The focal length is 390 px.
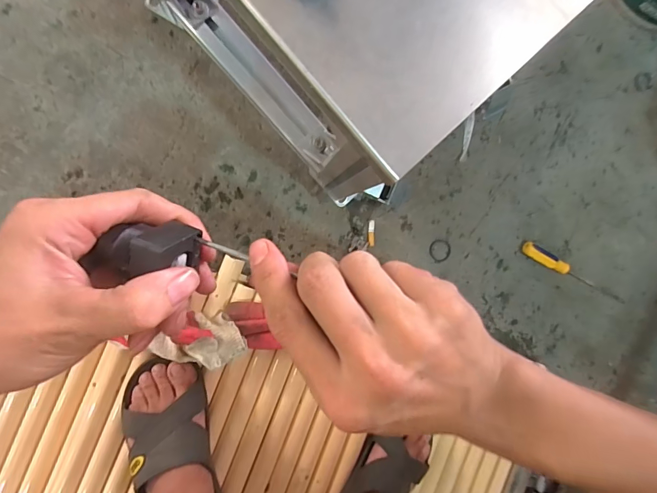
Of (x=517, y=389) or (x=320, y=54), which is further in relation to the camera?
(x=320, y=54)

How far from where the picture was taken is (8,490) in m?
0.529

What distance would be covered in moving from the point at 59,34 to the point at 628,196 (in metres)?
0.891

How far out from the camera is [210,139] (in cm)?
56.2

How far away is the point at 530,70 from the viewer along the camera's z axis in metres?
0.619

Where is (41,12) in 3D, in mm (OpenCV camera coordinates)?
(-371, -304, 536)

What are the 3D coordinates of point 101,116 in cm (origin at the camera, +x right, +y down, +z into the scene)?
(-30.2, -17.4, 54.7)

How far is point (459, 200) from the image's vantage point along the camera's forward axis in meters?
0.611

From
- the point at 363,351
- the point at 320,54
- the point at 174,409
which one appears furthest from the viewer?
the point at 320,54

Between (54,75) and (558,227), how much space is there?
777 mm

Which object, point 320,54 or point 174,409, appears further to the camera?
point 320,54

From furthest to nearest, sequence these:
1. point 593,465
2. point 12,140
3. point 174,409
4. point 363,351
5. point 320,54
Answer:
point 320,54
point 12,140
point 174,409
point 593,465
point 363,351

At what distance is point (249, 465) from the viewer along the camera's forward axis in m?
0.548

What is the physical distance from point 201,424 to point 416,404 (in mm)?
414

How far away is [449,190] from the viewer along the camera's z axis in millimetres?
606

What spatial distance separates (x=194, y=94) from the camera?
1.830 feet

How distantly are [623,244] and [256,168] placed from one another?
0.628 metres

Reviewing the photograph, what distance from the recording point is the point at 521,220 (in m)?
0.627

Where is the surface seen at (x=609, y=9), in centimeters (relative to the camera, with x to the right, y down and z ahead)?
(46.7, -39.3, 62.1)

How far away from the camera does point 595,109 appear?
0.633 meters

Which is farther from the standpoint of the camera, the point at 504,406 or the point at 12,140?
the point at 12,140

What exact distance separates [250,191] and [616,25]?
26.25 inches

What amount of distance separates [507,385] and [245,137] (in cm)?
48.7
